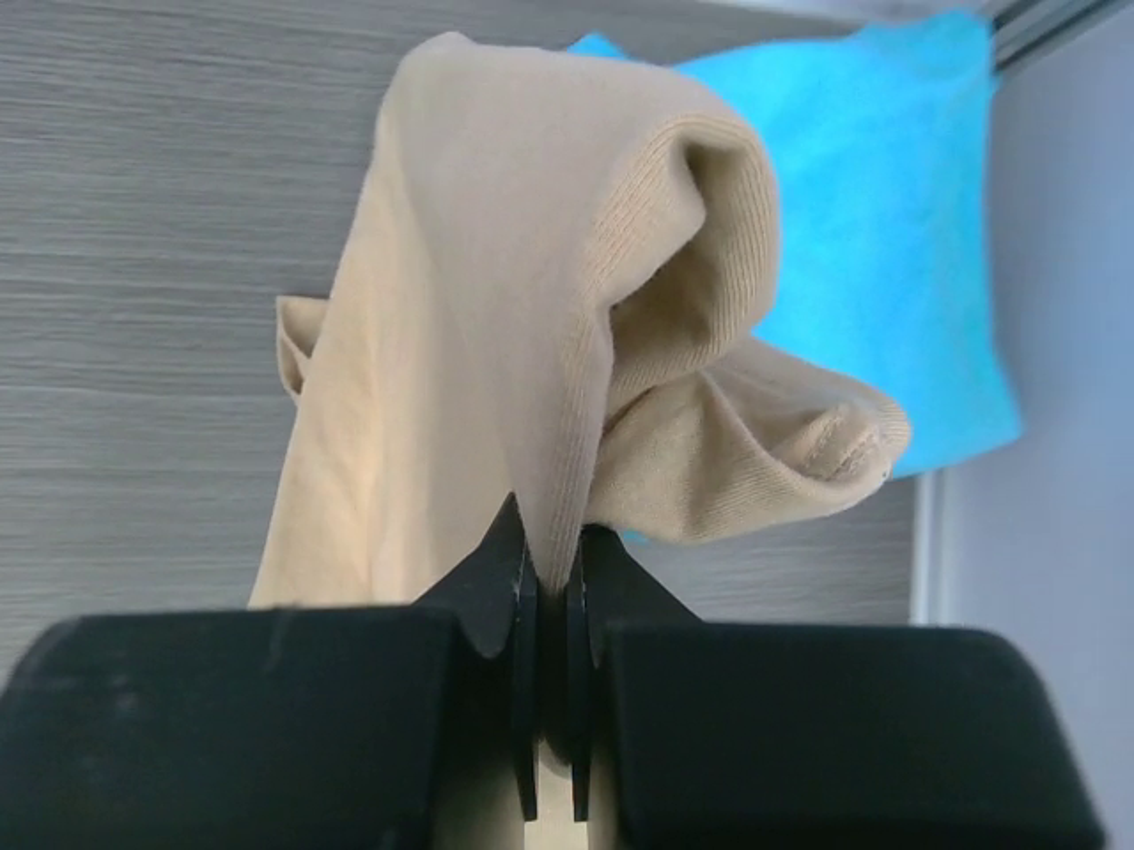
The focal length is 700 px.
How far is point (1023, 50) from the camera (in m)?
0.359
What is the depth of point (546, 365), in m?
0.101
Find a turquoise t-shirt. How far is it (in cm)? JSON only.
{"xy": [869, 248], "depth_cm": 32.4}
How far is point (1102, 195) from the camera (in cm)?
32.3
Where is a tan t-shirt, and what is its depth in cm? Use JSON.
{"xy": [497, 337], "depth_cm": 11.2}
